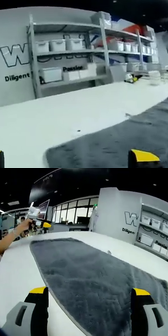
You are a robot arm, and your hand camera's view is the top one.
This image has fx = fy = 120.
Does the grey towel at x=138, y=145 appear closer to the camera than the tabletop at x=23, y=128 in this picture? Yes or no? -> Yes.
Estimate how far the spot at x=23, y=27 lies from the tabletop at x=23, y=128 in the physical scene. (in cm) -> 254.8cm.
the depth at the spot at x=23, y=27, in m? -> 2.230m.
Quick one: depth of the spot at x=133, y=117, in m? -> 0.430m.
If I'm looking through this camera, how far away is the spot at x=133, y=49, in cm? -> 330.8cm.
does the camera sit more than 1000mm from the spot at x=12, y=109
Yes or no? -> No.
